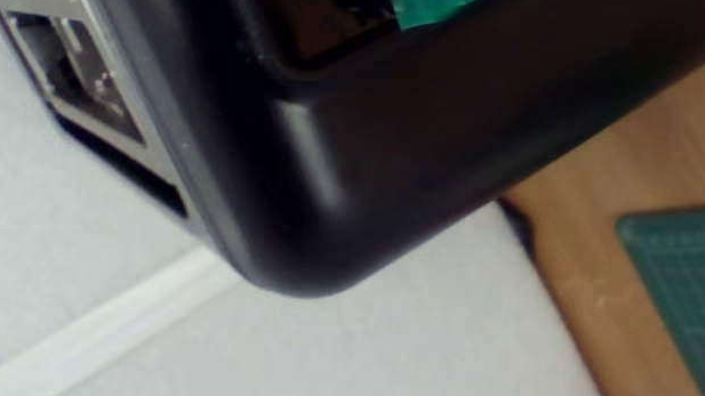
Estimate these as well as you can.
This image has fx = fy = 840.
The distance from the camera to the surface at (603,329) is 66.3 centimeters.
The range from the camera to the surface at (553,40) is 26.7 centimeters.
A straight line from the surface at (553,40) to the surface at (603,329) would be 44.4 centimeters long.
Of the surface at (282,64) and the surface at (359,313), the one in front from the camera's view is the surface at (282,64).
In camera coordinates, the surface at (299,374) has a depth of 62.8 centimeters.
